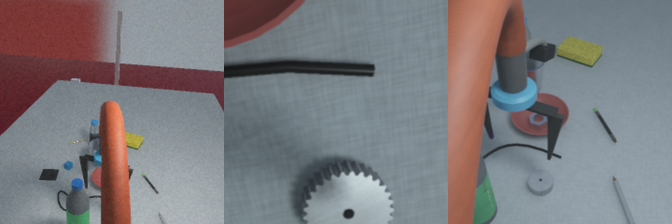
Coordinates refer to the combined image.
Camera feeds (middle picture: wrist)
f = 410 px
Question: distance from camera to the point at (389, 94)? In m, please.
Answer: 0.226 m

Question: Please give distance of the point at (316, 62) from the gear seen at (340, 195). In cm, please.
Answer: 7.0 cm

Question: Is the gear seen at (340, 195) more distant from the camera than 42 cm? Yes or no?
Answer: No

